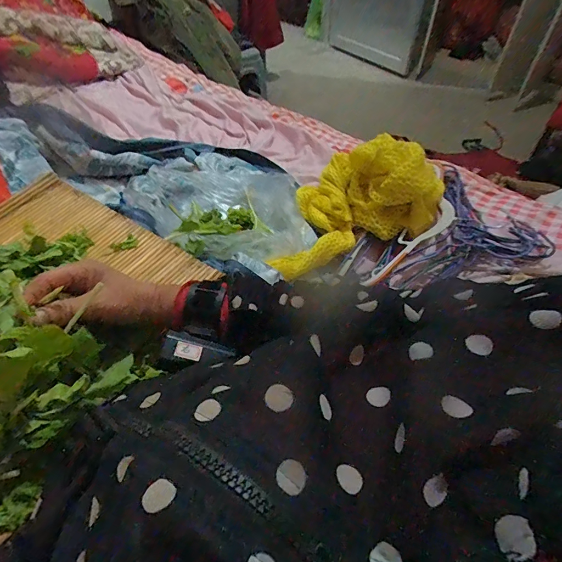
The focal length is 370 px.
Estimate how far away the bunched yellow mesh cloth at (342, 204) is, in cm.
59.5
